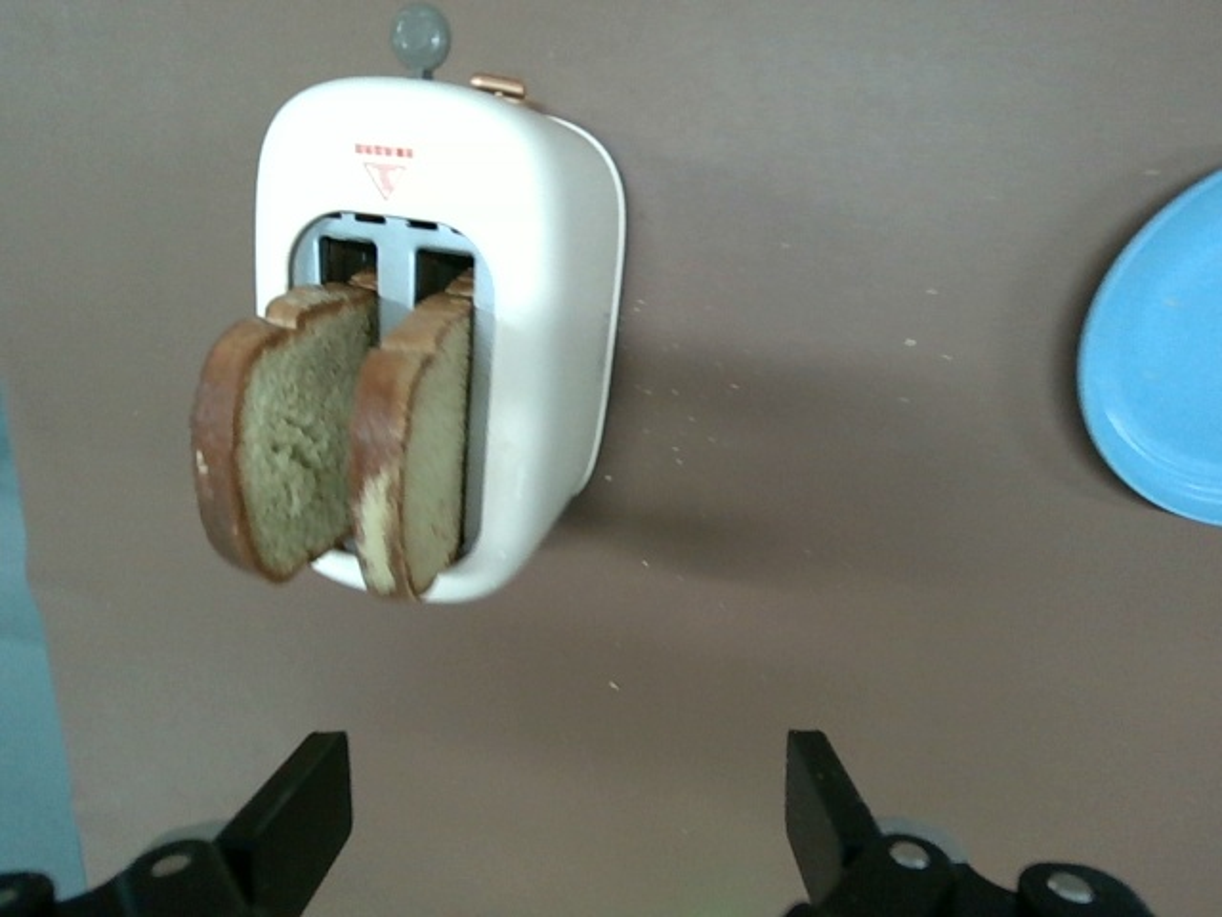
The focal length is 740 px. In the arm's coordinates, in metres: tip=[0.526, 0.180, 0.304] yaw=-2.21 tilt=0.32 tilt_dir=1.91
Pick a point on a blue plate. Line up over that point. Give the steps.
Blue plate: pixel (1152, 335)
Going straight down, the gripper lands at: (690, 394)
Gap right in the image ≈ 0.249 m
Gap up in the image ≈ 0.042 m
Image right, in the arm's axes = (cos(yaw), sin(yaw)) = (cos(-2.21), sin(-2.21)) = (-0.597, -0.803)
Image up, in the arm's axes = (-sin(yaw), cos(yaw)) = (0.803, -0.597)
Move = gap right · image right + gap up · image up = 0.249 · (-0.597, -0.803) + 0.042 · (0.803, -0.597) = (-0.115, -0.225) m
Goal = tip + move = (0.526, 0.180) + (-0.115, -0.225) = (0.411, -0.045) m
Distance to move = √((-0.115)² + (-0.225)²) = 0.253 m
Lined up to begin with (within 0.02 m)? 0.253 ≥ 0.02, so no
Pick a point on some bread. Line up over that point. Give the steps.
Bread: pixel (277, 381)
Going straight down, the gripper lands at: (690, 394)
Gap right in the image ≈ -0.129 m
Gap up in the image ≈ 0.055 m
Image right, in the arm's axes = (cos(yaw), sin(yaw)) = (cos(-2.21), sin(-2.21)) = (-0.597, -0.803)
Image up, in the arm's axes = (-sin(yaw), cos(yaw)) = (0.803, -0.597)
Move = gap right · image right + gap up · image up = -0.129 · (-0.597, -0.803) + 0.055 · (0.803, -0.597) = (0.121, 0.071) m
Goal = tip + move = (0.526, 0.180) + (0.121, 0.071) = (0.647, 0.251) m
Distance to move = √(0.121² + 0.071²) = 0.140 m
Lined up to begin with (within 0.02 m)? 0.140 ≥ 0.02, so no
